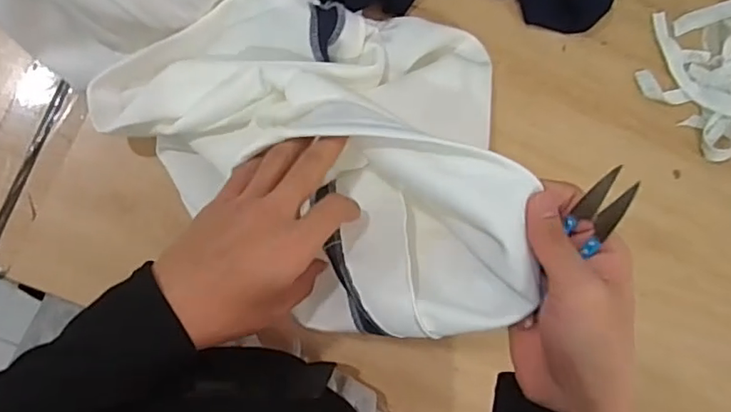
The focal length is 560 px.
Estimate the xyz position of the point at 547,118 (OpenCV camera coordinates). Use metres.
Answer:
(0.187, -0.092, 0.594)

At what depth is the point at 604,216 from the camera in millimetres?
352

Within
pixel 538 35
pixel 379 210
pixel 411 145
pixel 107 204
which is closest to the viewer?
pixel 411 145

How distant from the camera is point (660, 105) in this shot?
605 mm

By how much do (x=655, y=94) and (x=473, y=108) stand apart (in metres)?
0.239

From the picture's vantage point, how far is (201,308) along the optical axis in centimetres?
32.6

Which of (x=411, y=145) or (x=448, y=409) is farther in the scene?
(x=448, y=409)

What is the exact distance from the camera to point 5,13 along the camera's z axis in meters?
0.401

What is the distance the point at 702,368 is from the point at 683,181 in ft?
0.650

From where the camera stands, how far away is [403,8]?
0.551 meters

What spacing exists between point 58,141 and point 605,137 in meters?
0.536

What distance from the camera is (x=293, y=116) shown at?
16.66 inches

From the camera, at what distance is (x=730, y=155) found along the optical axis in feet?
2.054

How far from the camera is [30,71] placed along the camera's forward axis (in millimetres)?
474

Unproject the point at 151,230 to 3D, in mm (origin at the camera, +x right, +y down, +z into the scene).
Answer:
(-198, 22, 501)

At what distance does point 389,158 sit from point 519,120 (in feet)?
0.802

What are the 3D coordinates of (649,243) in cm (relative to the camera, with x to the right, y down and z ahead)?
(29.1, 3.8, 60.3)

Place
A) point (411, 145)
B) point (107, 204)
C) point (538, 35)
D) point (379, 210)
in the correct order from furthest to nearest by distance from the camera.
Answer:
point (538, 35) > point (107, 204) > point (379, 210) > point (411, 145)

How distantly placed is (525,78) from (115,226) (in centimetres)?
43.4

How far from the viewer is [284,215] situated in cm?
36.6

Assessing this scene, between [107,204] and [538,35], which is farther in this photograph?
[538,35]

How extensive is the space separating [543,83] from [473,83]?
0.411 feet
